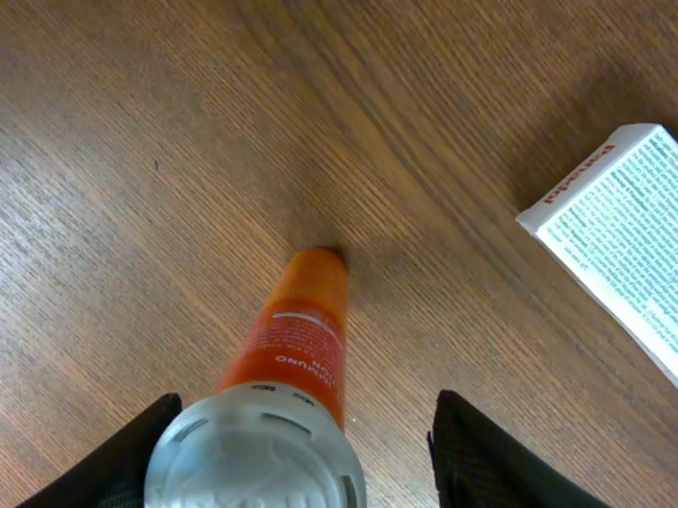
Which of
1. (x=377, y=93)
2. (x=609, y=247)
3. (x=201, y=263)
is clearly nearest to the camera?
(x=609, y=247)

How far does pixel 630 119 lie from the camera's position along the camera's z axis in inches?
7.11

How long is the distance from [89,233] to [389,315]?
0.14m

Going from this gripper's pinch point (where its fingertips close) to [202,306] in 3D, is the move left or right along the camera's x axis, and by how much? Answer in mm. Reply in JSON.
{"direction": "left", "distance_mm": 57}

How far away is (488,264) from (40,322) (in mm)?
216

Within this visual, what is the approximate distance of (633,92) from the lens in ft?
0.59

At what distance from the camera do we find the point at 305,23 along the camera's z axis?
184mm

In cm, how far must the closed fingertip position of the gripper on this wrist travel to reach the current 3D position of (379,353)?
11.5

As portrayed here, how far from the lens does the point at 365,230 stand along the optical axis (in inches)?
7.77

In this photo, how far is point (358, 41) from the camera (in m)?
0.18

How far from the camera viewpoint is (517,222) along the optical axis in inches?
7.54

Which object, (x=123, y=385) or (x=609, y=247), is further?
(x=123, y=385)

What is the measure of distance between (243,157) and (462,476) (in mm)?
155

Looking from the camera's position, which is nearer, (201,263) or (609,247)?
(609,247)

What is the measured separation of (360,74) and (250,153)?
56mm

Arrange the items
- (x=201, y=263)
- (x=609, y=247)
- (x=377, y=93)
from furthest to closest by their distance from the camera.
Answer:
(x=201, y=263)
(x=377, y=93)
(x=609, y=247)

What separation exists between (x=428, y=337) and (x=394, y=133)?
8.9 centimetres

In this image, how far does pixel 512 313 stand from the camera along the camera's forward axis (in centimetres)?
19.9

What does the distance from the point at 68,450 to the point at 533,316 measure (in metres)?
0.24

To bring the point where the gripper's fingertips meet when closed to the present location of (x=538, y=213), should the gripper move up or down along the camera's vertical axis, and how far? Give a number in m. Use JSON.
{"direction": "up", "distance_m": 0.049}

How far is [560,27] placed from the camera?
17.7cm

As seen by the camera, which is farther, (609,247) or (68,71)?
(68,71)

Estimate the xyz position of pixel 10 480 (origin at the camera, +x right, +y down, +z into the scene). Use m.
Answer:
(-0.183, 0.126, 0.242)

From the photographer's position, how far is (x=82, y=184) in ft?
0.67

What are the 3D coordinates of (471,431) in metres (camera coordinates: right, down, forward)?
(0.022, 0.029, 0.076)

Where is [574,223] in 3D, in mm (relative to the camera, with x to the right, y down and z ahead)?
(81, -11, 163)

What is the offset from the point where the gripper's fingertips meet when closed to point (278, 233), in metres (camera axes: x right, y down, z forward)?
(-0.020, -0.043, 0.106)
